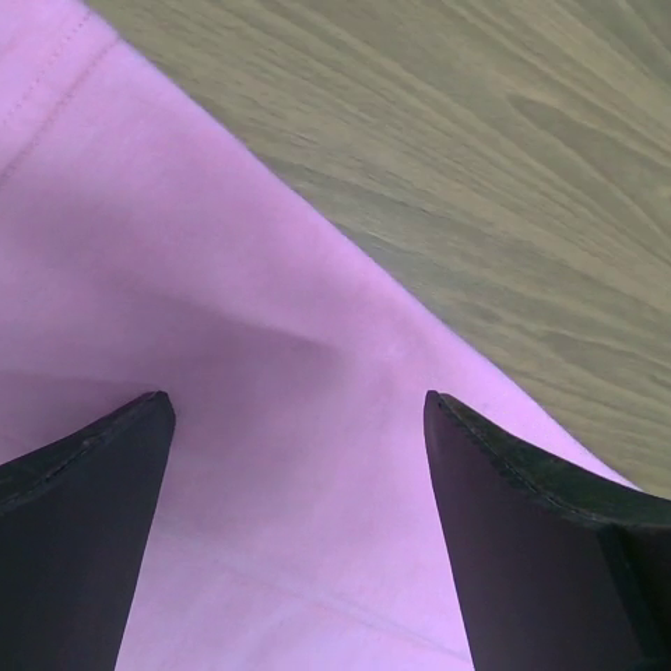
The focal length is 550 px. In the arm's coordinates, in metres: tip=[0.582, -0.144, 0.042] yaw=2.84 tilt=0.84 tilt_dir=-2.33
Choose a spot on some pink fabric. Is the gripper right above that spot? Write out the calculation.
Pink fabric: pixel (81, 250)
Where the gripper would land: (272, 389)
Error right in the image ≈ -0.051 m
Error up in the image ≈ 0.042 m
Image right, in the arm's axes = (cos(yaw), sin(yaw)) = (cos(2.84), sin(2.84)) = (-0.955, 0.297)
Image up, in the arm's axes = (-sin(yaw), cos(yaw)) = (-0.297, -0.955)
Move = error right * image right + error up * image up = -0.051 * (-0.955, 0.297) + 0.042 * (-0.297, -0.955) = (0.036, -0.055) m
Target = tip + move = (0.582, -0.144) + (0.036, -0.055) = (0.618, -0.199) m
Distance to move = sqrt(0.036^2 + (-0.055)^2) = 0.066 m
Lined up (within 0.02 m)? 0.066 >= 0.02, so no
